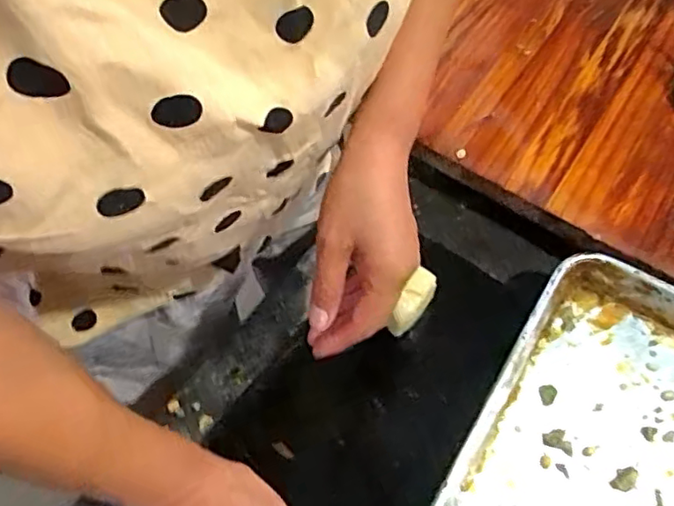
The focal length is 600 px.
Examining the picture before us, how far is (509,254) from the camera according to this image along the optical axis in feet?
1.86

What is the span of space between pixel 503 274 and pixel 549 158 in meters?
0.12

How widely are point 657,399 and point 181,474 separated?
0.37 metres

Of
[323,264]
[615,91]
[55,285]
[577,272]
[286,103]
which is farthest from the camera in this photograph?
[615,91]

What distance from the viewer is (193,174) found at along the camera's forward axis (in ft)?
0.91

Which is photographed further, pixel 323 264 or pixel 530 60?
pixel 530 60

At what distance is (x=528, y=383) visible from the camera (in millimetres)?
499

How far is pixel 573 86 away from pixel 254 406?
442 millimetres

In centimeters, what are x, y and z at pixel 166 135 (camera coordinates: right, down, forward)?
(-7.0, -5.1, 25.2)

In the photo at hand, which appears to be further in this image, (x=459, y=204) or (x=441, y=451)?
(x=459, y=204)

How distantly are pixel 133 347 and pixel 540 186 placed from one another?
41.3 centimetres

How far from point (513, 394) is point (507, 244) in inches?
5.76

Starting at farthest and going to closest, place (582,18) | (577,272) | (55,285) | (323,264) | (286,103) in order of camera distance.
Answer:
(582,18)
(577,272)
(55,285)
(323,264)
(286,103)

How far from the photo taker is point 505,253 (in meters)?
0.57

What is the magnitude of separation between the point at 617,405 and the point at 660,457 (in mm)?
46

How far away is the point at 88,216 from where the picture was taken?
26.0 cm

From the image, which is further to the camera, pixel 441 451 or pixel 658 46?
pixel 658 46

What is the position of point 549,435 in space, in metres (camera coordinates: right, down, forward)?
(0.169, 0.139, 0.482)

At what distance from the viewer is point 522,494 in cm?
46.1

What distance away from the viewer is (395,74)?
358 millimetres

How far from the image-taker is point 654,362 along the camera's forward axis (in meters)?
0.49

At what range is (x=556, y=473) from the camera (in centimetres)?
47.0

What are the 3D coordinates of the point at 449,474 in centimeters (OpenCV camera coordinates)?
(8.2, 15.2, 44.0)
